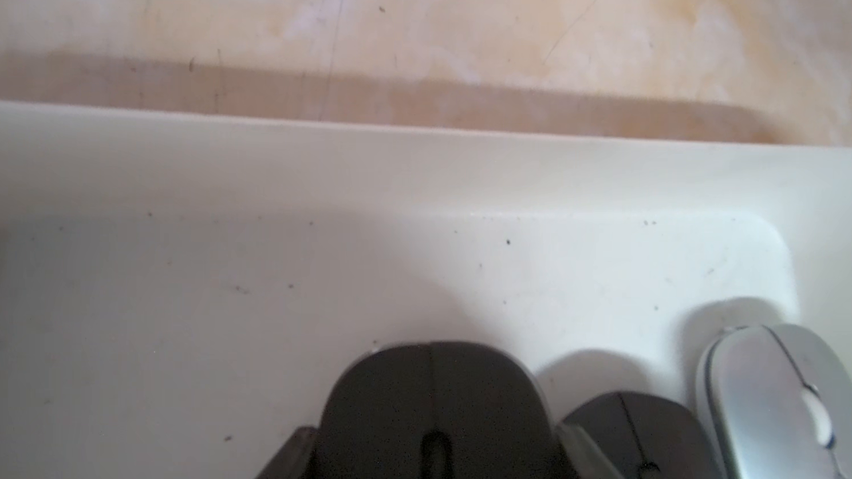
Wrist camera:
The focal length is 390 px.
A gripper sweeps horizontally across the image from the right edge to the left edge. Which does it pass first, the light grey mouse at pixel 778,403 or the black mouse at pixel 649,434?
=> the light grey mouse
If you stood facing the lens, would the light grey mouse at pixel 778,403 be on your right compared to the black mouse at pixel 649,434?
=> no
